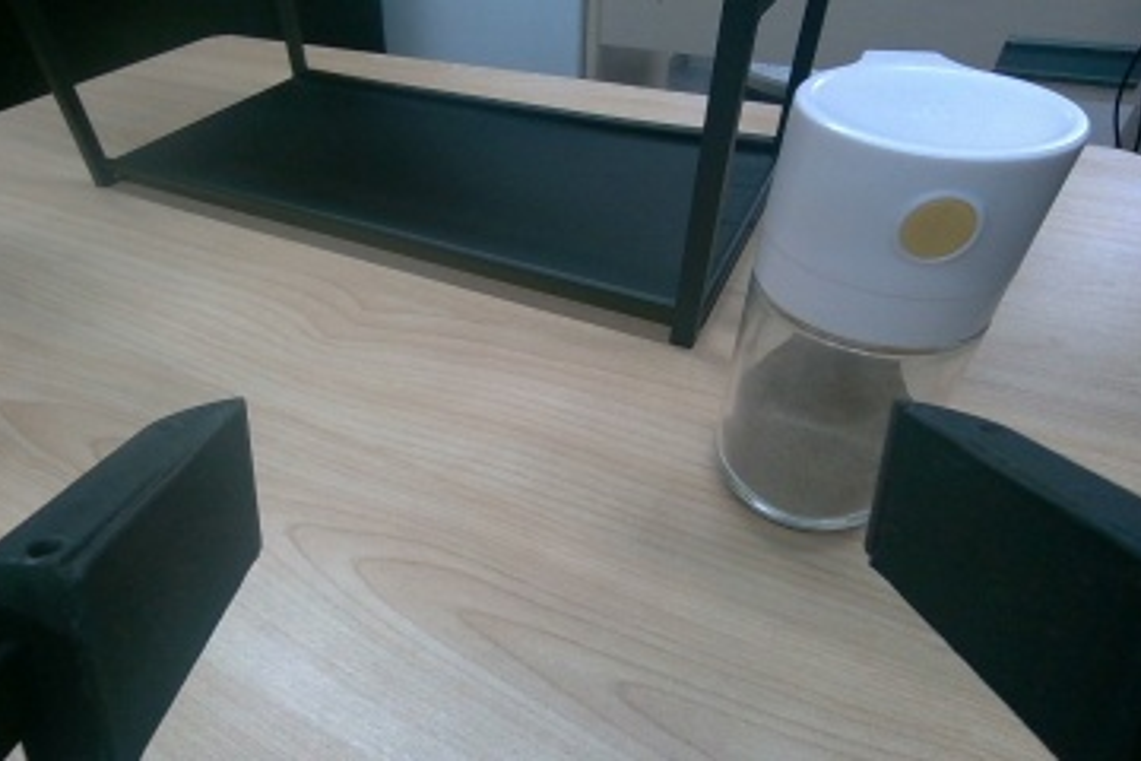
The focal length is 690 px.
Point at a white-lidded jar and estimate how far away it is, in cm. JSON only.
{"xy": [933, 147], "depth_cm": 12.5}
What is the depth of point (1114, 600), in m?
0.06
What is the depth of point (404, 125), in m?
0.45
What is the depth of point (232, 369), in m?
0.27
